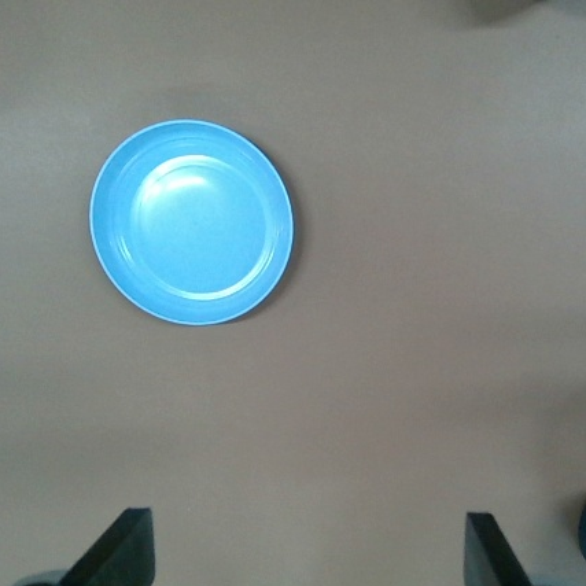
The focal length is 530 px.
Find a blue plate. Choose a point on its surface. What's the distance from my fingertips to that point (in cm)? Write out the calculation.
Where the fingertips would meet: at (314, 524), depth ≈ 16.4 cm
Blue plate: at (191, 220), depth ≈ 54.1 cm
Ahead = object depth − fingertip depth = 54.1 − 16.4 = 37.7 cm
Right of the fingertips ≈ -15.0 cm
Down from the fingertips ≈ -17.3 cm
Total distance = √(ahead² + right² + down²) = √(37.7² + (-15.0)² + (-17.3)²) = 44.1 cm
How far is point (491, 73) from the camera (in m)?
0.519
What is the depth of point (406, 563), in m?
0.639
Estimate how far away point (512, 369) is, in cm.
58.7
